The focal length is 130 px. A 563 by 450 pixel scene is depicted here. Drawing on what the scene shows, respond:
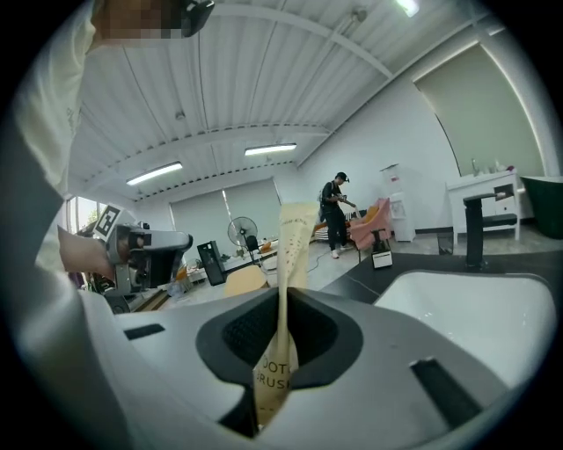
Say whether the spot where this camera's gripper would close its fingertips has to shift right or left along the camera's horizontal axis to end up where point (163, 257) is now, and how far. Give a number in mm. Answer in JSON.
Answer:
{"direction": "left", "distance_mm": 202}

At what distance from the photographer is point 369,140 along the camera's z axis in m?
2.21

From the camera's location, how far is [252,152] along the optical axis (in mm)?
2498

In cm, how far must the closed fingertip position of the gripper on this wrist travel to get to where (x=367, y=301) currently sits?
33.5

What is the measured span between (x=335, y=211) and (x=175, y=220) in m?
4.41

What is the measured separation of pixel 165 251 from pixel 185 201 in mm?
4445

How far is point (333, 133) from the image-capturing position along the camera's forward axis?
9.635 ft

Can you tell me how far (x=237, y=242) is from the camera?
384.9cm

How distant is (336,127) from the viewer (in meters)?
2.62

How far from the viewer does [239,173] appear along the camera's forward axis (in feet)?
13.52

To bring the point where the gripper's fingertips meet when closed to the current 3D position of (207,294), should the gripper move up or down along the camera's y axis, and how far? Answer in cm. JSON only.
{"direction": "down", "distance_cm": 152.3}

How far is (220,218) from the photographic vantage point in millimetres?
3899

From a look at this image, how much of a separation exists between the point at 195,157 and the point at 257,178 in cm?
213.5

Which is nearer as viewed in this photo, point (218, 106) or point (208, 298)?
point (218, 106)

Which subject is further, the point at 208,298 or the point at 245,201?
the point at 245,201

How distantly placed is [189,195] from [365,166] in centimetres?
483.7

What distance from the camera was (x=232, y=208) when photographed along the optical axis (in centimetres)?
408.6

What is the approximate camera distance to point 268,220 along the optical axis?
451.0 cm

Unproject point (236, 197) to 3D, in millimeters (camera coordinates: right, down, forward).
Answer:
(-1502, -794, 4147)

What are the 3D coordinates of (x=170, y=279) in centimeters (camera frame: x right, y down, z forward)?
(-21.1, 11.1, 19.3)

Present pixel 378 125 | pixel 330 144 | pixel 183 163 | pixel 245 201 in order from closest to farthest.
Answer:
1. pixel 378 125
2. pixel 183 163
3. pixel 330 144
4. pixel 245 201

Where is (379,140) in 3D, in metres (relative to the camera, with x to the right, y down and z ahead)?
(1.925, -1.611, 2.010)

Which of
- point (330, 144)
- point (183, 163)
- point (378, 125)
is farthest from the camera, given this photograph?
point (330, 144)

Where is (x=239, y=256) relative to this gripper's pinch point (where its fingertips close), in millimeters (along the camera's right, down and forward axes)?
(-1283, 1003, 3733)

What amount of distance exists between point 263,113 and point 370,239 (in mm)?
2783

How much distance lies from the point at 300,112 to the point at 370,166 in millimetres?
1850

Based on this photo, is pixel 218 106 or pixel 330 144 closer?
pixel 218 106
